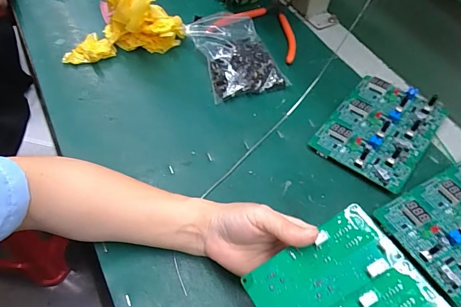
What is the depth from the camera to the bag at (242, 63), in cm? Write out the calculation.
Edges: (218, 13), (252, 94)
Real span across the line of sight: about 12.2 cm
Span in the image = sqrt((252 - 218)^2 + (94 - 13)^2) = 88 px
Focal length: about 360 px
Depth = focal length * real span / span in the image = 360 * 12.2 / 88 = 49.9 cm
